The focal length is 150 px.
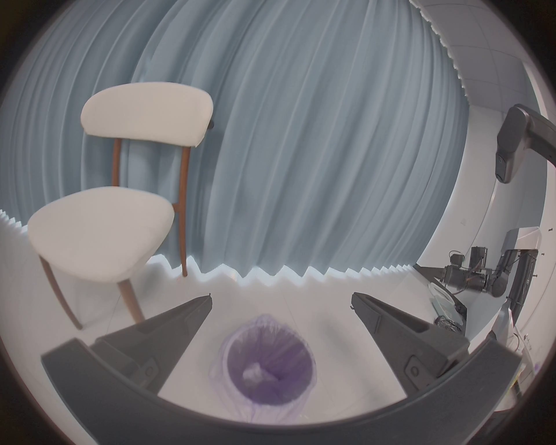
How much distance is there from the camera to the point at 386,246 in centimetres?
114.1

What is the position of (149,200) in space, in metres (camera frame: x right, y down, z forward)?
(-0.367, -0.062, 0.344)

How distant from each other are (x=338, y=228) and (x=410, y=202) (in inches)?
28.94

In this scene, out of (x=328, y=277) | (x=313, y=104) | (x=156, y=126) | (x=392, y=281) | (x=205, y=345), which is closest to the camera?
(x=156, y=126)

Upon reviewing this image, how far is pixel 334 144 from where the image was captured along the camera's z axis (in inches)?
25.34

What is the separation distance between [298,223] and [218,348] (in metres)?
0.62

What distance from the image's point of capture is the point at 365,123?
22.85 inches

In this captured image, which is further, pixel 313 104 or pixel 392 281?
pixel 392 281

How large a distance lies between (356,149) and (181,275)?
1.07m

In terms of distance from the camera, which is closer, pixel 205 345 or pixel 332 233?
pixel 205 345

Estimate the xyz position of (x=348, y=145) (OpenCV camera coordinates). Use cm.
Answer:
(34.5, -37.9, 64.2)

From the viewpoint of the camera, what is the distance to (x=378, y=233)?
1.01 meters

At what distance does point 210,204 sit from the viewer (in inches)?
21.21

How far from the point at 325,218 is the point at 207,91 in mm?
771

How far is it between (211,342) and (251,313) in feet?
0.74

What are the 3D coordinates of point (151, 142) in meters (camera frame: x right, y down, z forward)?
(-0.484, -0.307, 0.421)

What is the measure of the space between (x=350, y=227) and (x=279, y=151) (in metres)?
0.64

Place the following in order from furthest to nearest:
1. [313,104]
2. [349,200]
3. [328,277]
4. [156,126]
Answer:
1. [328,277]
2. [349,200]
3. [313,104]
4. [156,126]

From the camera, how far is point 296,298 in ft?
2.57

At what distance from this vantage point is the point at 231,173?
56.6 centimetres

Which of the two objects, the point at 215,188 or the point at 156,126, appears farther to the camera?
the point at 215,188

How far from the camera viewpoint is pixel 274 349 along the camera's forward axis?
1.213 ft

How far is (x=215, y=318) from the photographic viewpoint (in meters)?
0.54
